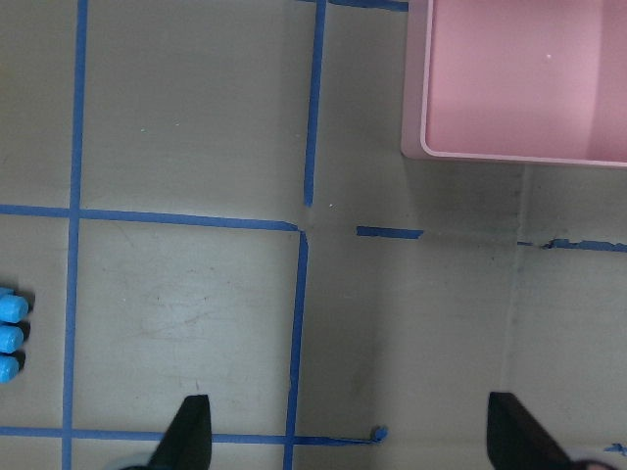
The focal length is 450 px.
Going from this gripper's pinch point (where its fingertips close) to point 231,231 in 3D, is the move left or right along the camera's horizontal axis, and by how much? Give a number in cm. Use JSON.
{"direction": "left", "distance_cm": 10.2}

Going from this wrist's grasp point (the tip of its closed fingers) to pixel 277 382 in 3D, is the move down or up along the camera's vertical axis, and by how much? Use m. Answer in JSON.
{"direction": "down", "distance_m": 0.103}

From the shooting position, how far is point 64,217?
47.1cm

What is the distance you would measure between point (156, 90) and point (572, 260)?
490 mm

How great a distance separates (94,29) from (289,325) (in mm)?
365

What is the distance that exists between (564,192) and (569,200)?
0.011 meters

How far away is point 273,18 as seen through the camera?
0.469 metres

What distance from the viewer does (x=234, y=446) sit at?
504mm

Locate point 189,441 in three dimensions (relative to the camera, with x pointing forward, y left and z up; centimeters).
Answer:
(12.3, 3.4, -5.5)

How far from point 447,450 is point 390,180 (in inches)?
12.46

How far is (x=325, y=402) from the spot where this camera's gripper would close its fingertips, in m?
0.369

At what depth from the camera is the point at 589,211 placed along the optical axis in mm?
510

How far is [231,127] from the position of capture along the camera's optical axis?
1.558 feet

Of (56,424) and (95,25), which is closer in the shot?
(95,25)

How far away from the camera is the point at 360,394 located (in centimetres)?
50.9

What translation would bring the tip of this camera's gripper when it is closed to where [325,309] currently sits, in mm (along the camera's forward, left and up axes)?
(338, 2, -23)

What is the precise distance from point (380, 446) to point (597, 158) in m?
0.404

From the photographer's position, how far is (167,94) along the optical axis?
46.8 cm

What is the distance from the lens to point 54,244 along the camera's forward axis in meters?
0.472

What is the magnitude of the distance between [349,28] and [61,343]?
450mm

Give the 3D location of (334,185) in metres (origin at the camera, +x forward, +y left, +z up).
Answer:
(0.488, -0.020, 0.055)

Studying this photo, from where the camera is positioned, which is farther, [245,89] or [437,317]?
[437,317]

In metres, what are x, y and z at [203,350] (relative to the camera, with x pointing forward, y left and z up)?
(0.492, 0.122, -0.123)

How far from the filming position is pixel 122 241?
0.477 metres
